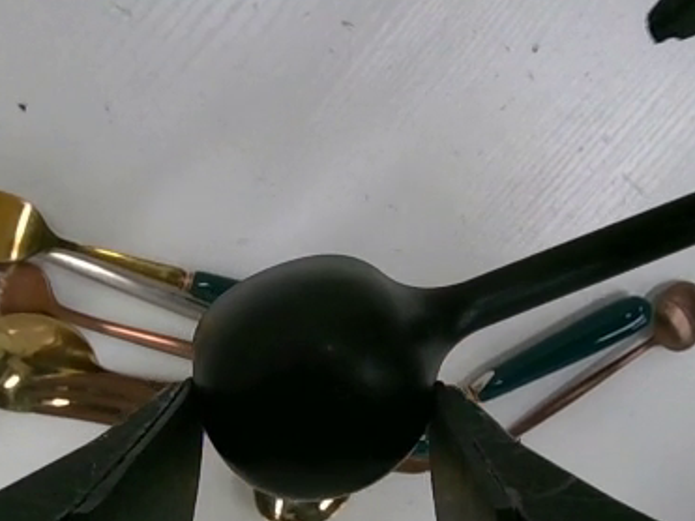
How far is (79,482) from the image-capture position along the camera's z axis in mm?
92

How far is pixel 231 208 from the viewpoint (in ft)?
0.92

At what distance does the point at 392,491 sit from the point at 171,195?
156mm

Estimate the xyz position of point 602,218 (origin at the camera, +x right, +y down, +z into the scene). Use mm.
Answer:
(105, -17, 305)

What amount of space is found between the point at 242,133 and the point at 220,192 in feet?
0.08

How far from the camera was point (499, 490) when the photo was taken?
89 mm

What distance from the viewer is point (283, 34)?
0.27m

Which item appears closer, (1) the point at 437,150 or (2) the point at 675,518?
(1) the point at 437,150

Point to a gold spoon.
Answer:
(27,368)

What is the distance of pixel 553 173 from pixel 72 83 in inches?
7.33

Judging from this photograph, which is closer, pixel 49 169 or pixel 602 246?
pixel 602 246

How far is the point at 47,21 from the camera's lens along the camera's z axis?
260mm

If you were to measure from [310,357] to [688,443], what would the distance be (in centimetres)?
27.0

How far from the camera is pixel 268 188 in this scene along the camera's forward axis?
283 millimetres

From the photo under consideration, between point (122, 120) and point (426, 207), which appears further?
point (426, 207)

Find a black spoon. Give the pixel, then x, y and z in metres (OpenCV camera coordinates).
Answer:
[308,370], at (-0.007, 0.019, 0.127)

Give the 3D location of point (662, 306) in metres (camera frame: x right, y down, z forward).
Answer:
(0.134, 0.020, 0.312)

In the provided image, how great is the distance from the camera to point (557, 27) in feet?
0.95

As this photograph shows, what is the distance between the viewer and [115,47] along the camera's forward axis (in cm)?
26.5
